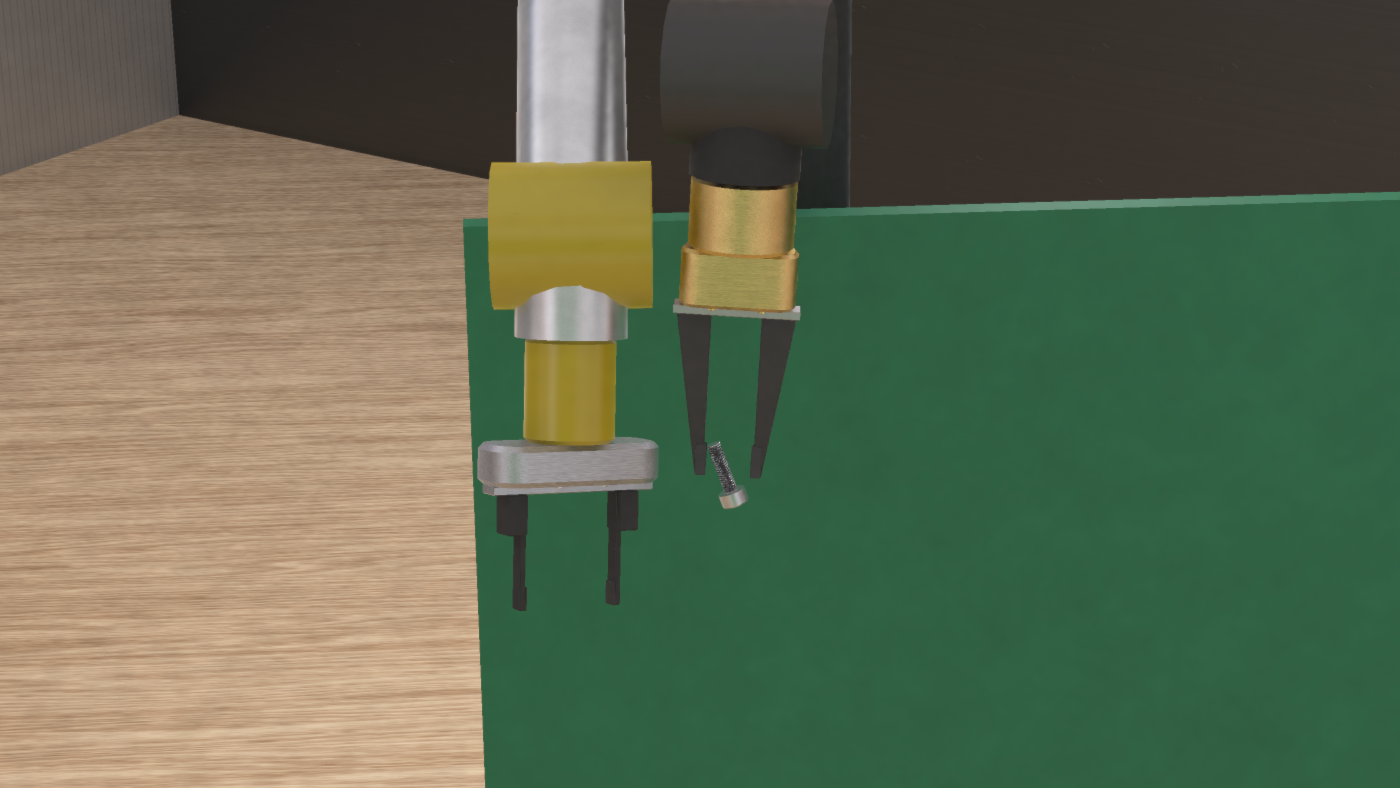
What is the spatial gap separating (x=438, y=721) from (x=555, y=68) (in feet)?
7.840

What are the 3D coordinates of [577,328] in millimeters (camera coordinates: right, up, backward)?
(-83, 44, -2024)

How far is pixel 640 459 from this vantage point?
2.065m

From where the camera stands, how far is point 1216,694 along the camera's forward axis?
2.492 m

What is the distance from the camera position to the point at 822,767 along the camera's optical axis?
8.178 ft

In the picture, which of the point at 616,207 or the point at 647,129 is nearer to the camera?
the point at 616,207

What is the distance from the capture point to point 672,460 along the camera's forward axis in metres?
2.382

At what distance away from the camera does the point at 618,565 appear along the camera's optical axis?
6.850ft

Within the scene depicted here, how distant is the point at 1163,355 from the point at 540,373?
1.915ft

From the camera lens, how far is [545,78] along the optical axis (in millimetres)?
2102

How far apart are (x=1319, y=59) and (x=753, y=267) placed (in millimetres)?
3745

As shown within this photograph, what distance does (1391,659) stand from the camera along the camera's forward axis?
8.174ft

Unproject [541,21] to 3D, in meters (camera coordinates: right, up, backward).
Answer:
(-0.113, 0.266, -2.139)

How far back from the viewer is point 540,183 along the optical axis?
2.021 meters

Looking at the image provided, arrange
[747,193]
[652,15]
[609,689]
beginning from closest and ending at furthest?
[747,193] → [609,689] → [652,15]

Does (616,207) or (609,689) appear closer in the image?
(616,207)

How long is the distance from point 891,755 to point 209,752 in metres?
2.002

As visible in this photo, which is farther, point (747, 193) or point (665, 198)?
point (665, 198)

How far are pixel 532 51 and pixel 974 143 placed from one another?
3972 millimetres

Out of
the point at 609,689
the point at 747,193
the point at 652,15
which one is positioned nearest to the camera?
the point at 747,193

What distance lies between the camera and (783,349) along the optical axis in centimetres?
204.1

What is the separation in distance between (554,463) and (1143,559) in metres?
0.621

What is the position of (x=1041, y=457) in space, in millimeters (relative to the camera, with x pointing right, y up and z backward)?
(274, -51, -2403)
